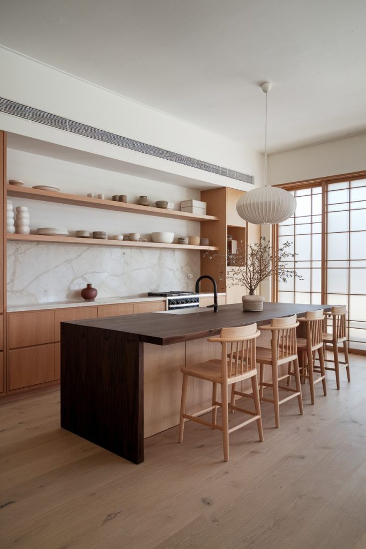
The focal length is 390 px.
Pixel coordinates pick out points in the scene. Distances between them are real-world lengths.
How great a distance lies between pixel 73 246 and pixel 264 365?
2.52 meters

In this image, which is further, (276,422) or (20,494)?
(276,422)

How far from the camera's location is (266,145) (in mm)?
5941

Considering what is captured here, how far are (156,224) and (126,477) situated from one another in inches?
153

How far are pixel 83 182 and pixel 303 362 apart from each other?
128 inches

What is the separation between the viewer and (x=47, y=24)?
318 centimetres

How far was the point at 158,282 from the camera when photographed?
18.4 feet

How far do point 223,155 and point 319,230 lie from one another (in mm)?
1902

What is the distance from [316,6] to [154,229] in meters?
3.27

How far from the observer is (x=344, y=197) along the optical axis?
231 inches

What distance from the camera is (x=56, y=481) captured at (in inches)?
84.2

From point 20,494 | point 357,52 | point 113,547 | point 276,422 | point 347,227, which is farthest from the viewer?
point 347,227

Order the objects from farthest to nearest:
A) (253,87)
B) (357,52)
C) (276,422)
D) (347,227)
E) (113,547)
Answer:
(347,227) → (253,87) → (357,52) → (276,422) → (113,547)

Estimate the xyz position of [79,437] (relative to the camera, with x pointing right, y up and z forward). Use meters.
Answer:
(-0.72, -1.13, 2.72)

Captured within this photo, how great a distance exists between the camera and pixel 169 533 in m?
1.70

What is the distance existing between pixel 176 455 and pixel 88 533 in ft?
2.71

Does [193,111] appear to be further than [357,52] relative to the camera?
Yes

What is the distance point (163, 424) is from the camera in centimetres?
280

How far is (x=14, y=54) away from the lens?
11.7ft

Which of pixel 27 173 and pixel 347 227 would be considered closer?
pixel 27 173

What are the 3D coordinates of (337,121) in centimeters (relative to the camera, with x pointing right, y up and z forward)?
(205, 202, 521)

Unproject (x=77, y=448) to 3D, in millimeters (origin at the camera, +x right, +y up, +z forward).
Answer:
(-679, -1125, 2539)

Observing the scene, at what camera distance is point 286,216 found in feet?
12.6
